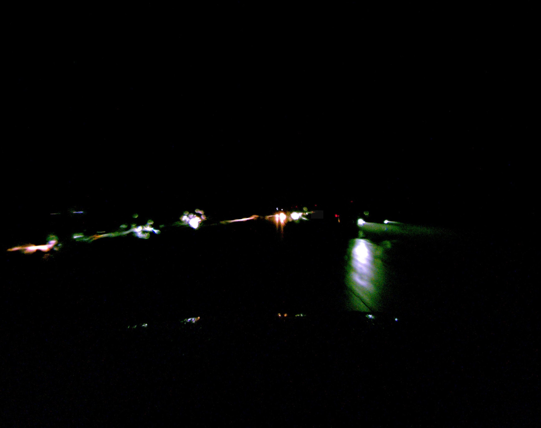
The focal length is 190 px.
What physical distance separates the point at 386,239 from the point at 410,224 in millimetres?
4682

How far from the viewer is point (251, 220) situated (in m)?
41.8

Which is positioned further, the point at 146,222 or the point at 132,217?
the point at 146,222

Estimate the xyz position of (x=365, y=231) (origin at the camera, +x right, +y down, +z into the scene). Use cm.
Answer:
(741, 124, 1492)

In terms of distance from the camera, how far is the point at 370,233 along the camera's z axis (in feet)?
48.4

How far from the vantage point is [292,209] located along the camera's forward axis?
4.11 metres

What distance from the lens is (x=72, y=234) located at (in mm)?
18335

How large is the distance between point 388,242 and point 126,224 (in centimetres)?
3079

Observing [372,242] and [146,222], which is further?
[146,222]

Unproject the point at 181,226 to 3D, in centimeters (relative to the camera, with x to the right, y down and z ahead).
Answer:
(-1449, 162, 3046)

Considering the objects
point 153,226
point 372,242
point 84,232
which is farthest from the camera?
point 153,226

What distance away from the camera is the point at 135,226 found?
94.3 feet

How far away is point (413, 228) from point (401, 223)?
1.44m

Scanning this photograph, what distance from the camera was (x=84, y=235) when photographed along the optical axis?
18.8 metres

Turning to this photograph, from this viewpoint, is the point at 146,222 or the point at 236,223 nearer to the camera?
the point at 236,223

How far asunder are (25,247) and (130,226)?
53.9 ft

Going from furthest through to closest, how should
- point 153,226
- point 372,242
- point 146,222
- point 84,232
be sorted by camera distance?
point 146,222
point 153,226
point 84,232
point 372,242

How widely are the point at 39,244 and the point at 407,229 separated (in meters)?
25.1

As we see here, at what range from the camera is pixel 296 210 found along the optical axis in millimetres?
4195

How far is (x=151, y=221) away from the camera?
34.3 metres

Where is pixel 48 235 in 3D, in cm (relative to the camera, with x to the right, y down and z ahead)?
(-3258, 285, 2770)

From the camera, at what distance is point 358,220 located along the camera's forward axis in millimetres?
15245

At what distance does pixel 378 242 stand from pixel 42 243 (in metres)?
20.2
